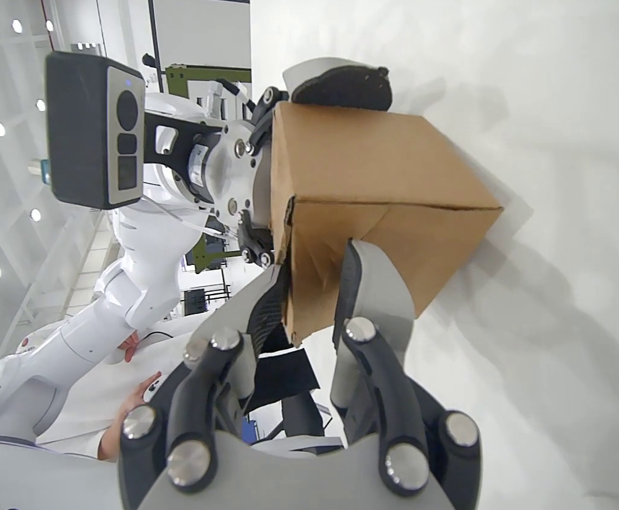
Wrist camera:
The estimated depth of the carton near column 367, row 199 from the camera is 0.103 m.
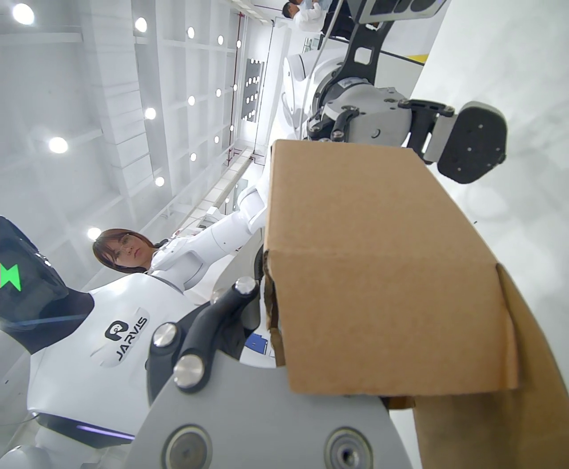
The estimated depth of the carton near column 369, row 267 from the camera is 0.062 m.
